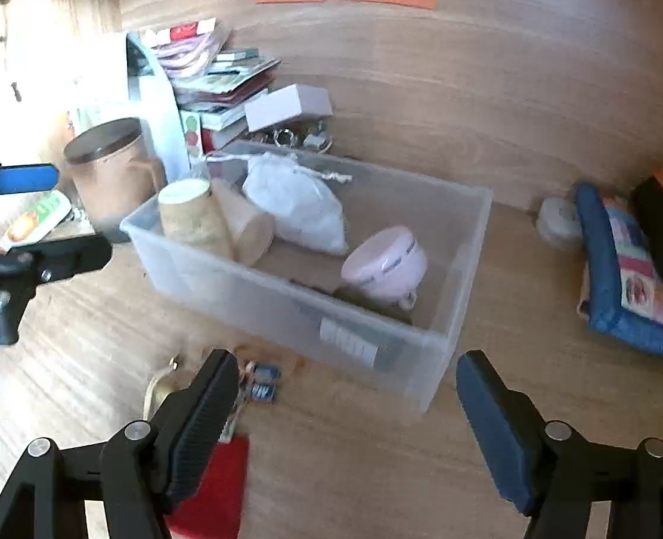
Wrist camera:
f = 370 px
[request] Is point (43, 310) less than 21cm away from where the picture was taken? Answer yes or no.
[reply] no
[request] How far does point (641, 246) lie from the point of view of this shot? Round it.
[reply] approximately 24cm
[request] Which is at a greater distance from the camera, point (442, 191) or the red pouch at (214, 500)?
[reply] point (442, 191)
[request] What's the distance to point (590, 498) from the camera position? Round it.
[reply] approximately 5cm
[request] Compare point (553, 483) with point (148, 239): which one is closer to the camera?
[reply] point (553, 483)
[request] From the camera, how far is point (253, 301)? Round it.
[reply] approximately 23cm
